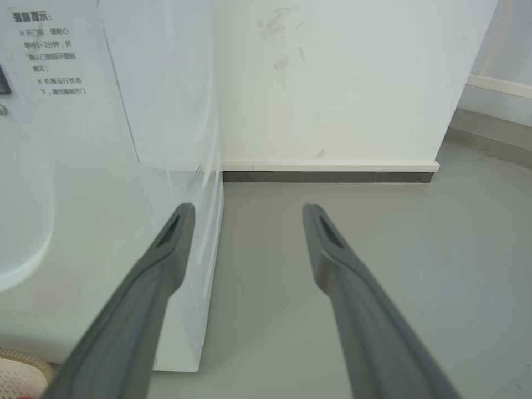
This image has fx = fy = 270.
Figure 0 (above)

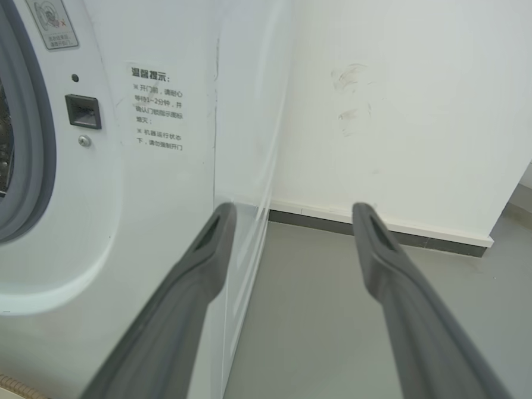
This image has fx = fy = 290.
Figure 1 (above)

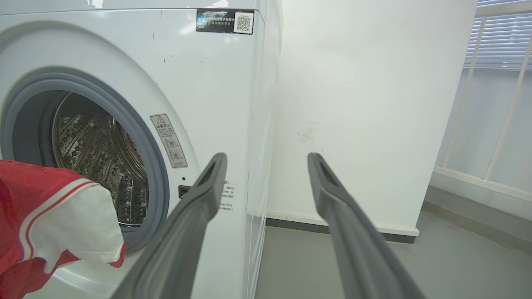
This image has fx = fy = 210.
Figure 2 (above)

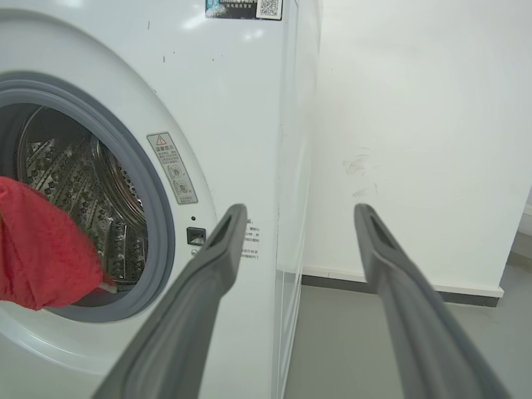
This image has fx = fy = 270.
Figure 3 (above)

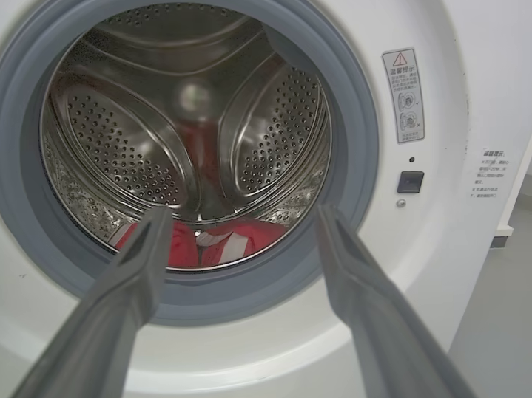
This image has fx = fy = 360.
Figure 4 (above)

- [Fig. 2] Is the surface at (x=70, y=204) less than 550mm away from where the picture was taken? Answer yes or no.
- yes
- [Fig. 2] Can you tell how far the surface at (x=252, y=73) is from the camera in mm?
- 243mm
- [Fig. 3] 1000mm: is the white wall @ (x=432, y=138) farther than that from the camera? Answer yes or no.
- no
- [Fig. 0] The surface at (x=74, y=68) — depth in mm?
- 157mm
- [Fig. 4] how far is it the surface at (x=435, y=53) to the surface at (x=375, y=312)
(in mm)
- 297mm
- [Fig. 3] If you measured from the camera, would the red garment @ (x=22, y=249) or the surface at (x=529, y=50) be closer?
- the red garment @ (x=22, y=249)
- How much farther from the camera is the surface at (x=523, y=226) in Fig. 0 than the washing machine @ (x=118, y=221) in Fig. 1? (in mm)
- 564mm
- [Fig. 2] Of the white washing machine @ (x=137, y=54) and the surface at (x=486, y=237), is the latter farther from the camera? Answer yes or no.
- yes
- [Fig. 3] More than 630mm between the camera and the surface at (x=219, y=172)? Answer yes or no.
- no
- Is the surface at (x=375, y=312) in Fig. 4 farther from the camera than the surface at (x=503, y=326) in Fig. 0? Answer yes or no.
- no
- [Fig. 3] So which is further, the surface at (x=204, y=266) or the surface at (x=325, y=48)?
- the surface at (x=325, y=48)
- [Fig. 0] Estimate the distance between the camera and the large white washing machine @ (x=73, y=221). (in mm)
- 232mm
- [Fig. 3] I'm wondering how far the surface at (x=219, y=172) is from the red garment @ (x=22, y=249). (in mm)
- 244mm
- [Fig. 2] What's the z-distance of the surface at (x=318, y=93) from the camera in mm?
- 843mm
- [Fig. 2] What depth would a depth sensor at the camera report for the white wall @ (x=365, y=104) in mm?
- 830mm
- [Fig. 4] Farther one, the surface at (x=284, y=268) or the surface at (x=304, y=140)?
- the surface at (x=304, y=140)
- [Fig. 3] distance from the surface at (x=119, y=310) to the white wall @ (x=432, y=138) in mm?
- 877mm
